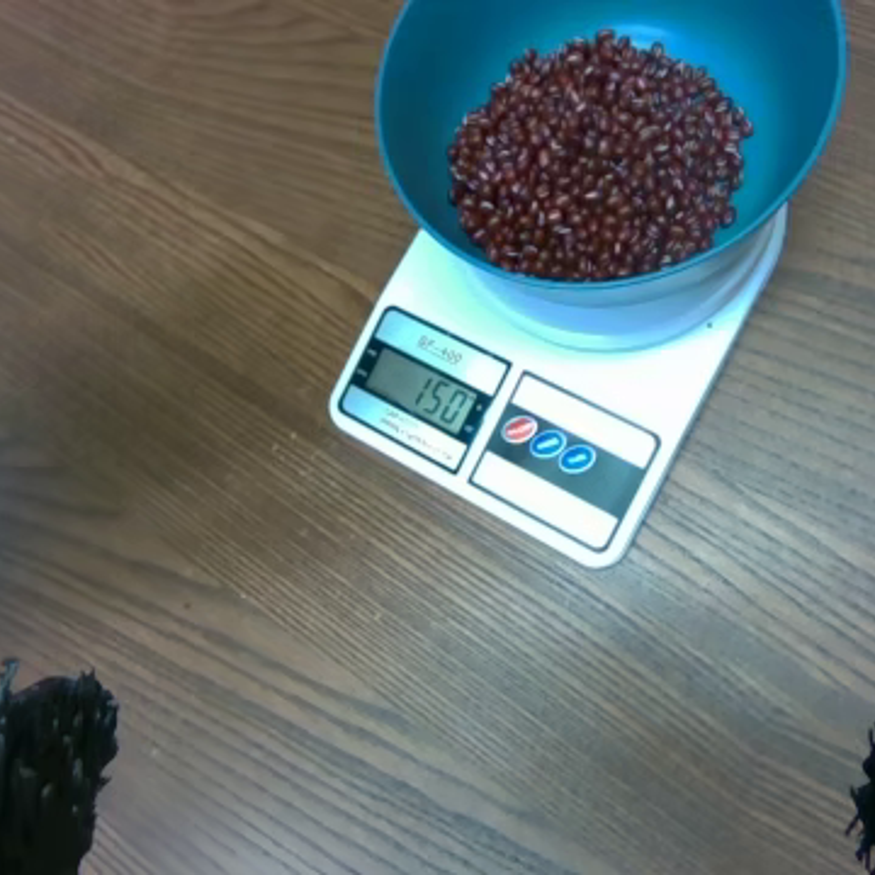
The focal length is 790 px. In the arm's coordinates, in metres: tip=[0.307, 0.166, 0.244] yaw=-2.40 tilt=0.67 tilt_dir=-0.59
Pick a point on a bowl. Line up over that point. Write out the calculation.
Bowl: pixel (766, 44)
Where the gripper would land: (610, 641)
Gap right in the picture ≈ 0.070 m
Gap up in the picture ≈ 0.229 m
Picture right, in the arm's axes = (cos(yaw), sin(yaw)) = (cos(-2.40), sin(-2.40)) = (-0.737, -0.675)
Picture up, in the arm's axes = (-sin(yaw), cos(yaw)) = (0.675, -0.737)
Move = gap right × picture right + gap up × picture up = 0.070 × (-0.737, -0.675) + 0.229 × (0.675, -0.737) = (0.103, -0.216) m
New position = tip + move = (0.307, 0.166) + (0.103, -0.216) = (0.410, -0.050) m
Length of the move = √(0.103² + (-0.216)²) = 0.239 m
Lined up already (within 0.02 m)? 0.239 ≥ 0.02, so no
